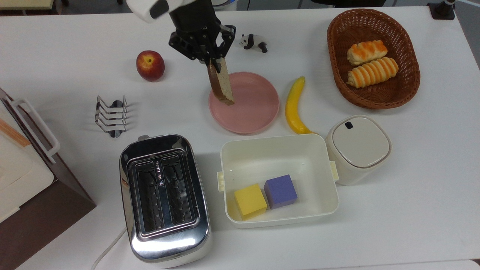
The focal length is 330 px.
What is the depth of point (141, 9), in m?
0.497
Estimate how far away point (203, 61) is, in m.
0.667
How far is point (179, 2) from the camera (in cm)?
51.0
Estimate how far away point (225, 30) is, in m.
0.599
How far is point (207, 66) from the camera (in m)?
0.672
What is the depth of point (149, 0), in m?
0.495
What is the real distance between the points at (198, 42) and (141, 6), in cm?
14.2
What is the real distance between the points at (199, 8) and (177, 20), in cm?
4.3
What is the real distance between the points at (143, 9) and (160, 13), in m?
0.026
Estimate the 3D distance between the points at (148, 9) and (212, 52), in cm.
16.7
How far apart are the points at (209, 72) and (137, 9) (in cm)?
21.3
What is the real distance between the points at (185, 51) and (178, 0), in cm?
14.4
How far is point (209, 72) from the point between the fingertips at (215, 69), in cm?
1.4
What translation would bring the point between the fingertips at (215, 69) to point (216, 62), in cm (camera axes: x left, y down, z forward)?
-0.4, -0.8, -2.8
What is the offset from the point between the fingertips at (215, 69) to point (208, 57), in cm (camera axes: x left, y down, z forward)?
1.2, -2.0, -2.3
